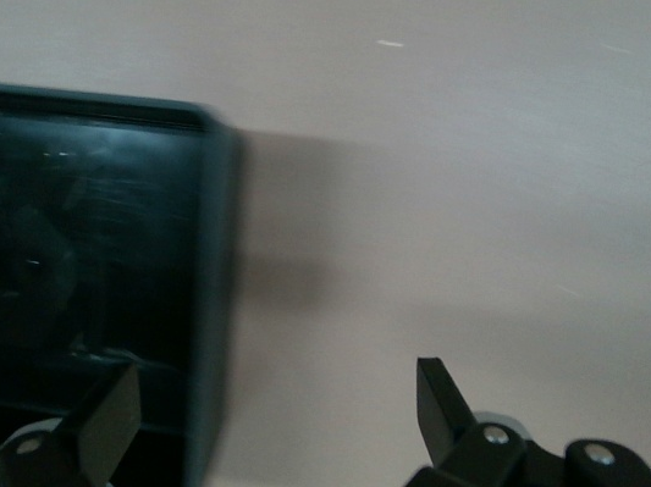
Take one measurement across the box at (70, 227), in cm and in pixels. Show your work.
Actual size ≈ 23.5 cm
Edges: (59, 415), (79, 93)
Size in pixels = √((79 - 59)² + (415 - 93)²) = 323 px
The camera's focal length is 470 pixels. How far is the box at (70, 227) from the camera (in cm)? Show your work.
Depth = focal length · actual size / size in pixels = 470 · 23.5 / 323 = 34.2 cm
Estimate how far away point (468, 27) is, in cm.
29.8
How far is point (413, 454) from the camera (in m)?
0.327
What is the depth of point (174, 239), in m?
0.324
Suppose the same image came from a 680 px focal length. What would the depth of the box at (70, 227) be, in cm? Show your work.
Depth = focal length · actual size / size in pixels = 680 · 23.5 / 323 = 49.5 cm
